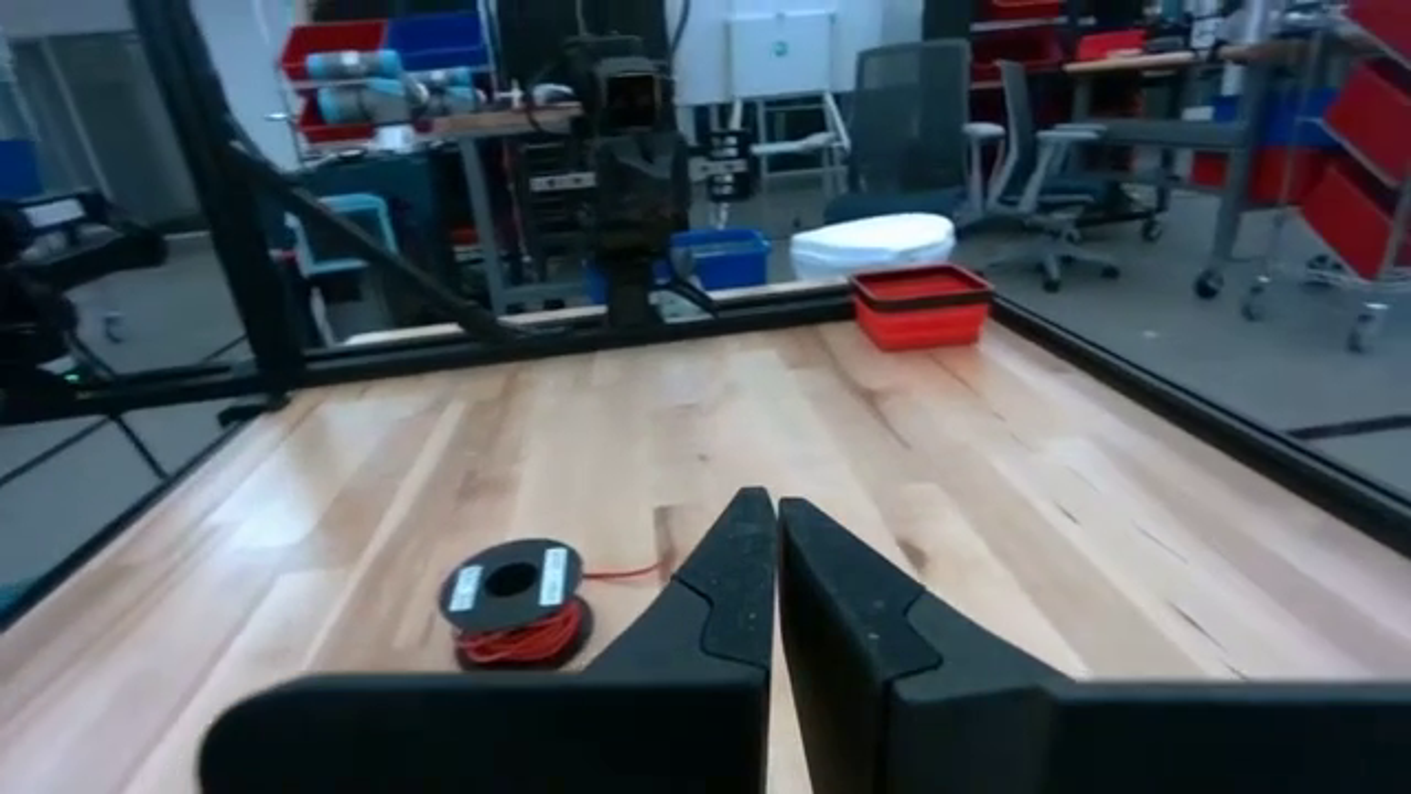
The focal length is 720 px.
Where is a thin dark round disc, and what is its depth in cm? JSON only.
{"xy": [512, 585], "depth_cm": 34.0}
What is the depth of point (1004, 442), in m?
0.484
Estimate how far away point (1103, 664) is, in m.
0.299
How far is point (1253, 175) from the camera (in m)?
2.873
